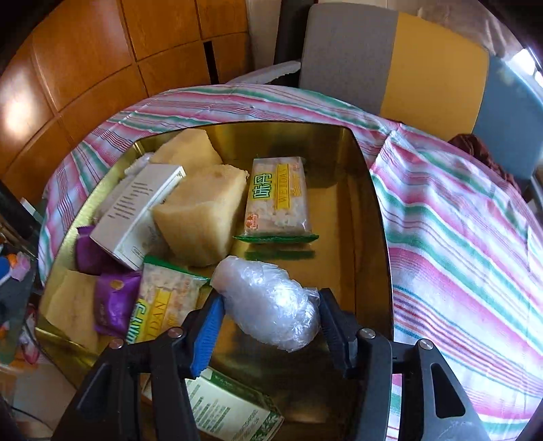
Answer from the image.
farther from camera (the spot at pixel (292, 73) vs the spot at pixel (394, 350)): The spot at pixel (292, 73).
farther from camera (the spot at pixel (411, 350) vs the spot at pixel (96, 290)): The spot at pixel (96, 290).
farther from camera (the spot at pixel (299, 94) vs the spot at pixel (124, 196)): The spot at pixel (299, 94).
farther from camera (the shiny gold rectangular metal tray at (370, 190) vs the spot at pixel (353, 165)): The spot at pixel (353, 165).
